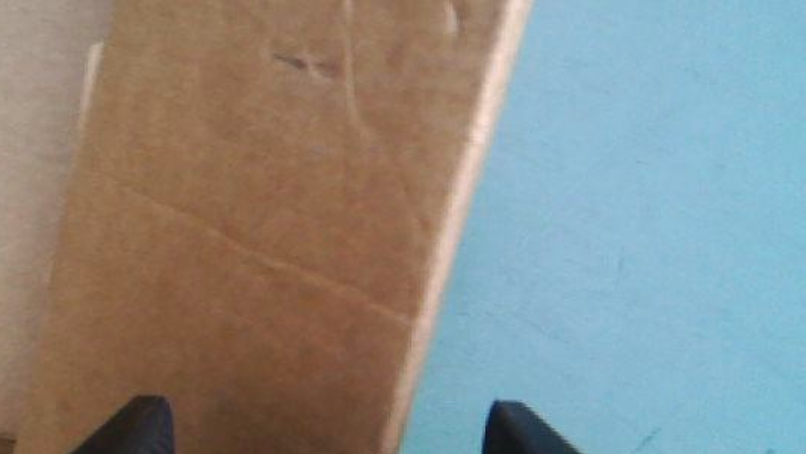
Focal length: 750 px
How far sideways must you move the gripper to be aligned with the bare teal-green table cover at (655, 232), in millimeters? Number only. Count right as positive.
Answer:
94
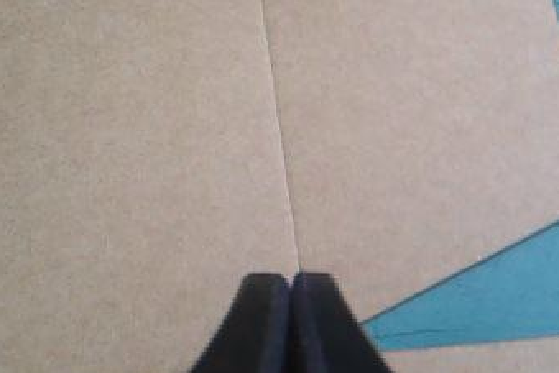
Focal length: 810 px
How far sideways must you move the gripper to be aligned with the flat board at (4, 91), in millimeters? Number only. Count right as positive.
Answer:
-105
